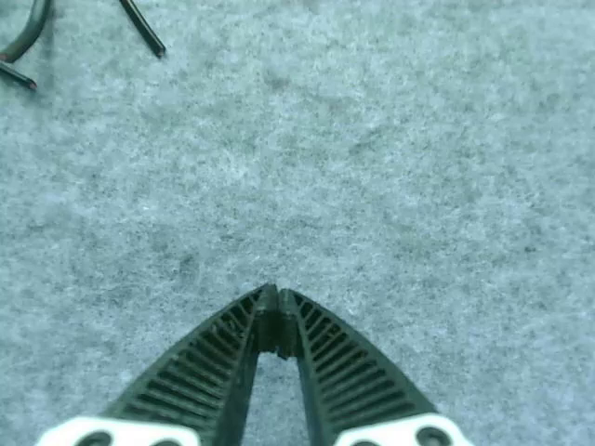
The z-distance from the camera to the spot at pixel (185, 30) is 157 mm.
The scene depth at the spot at pixel (552, 80) is 155 mm.
Looking through the camera, the spot at pixel (55, 165) is about 150 mm away.
Looking through the camera, the spot at pixel (566, 168) is about 150 mm away.
In camera coordinates, the spot at pixel (249, 48) has a depth of 156 mm.
The distance from the camera to the spot at pixel (231, 293) is 143 mm.
